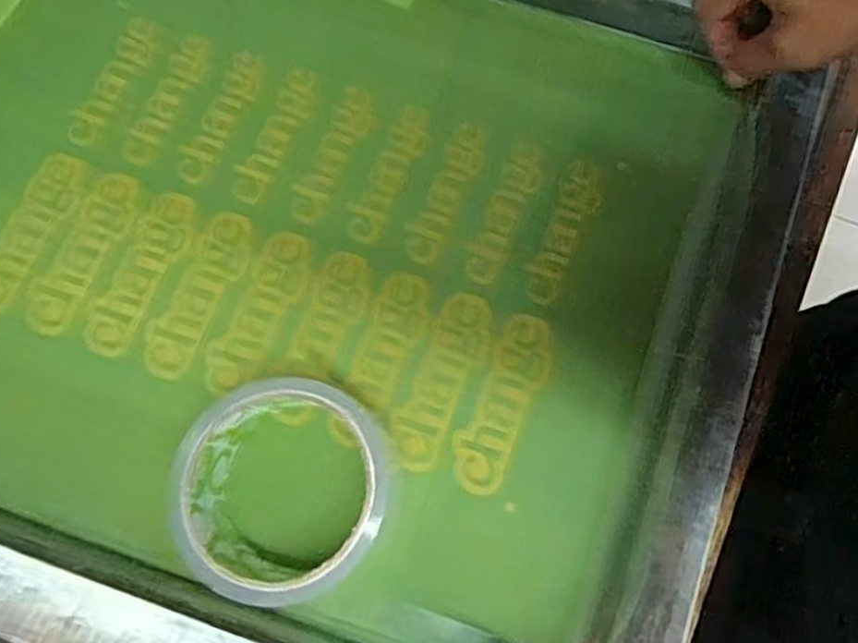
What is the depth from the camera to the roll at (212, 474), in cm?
33.7
